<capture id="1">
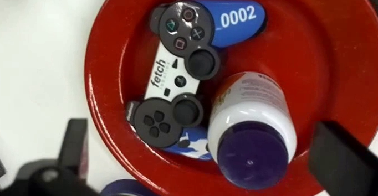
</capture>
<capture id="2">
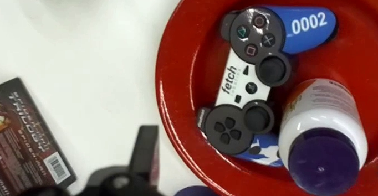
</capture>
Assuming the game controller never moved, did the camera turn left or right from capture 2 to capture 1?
right
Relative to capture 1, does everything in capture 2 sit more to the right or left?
right
